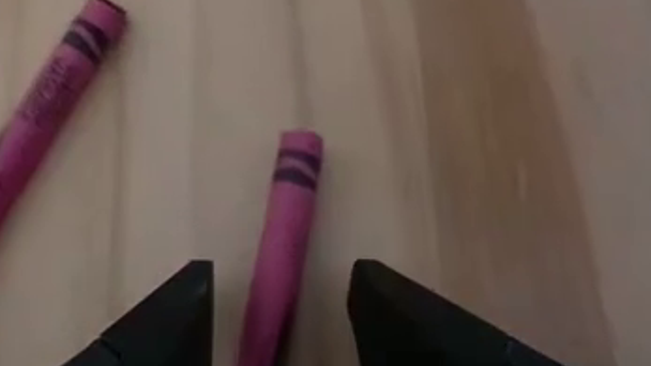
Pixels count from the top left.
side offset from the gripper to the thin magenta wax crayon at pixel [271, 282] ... 0.5 centimeters left
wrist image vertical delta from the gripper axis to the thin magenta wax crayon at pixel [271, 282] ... 0.5 centimeters up
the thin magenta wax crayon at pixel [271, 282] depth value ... 10.1 centimeters
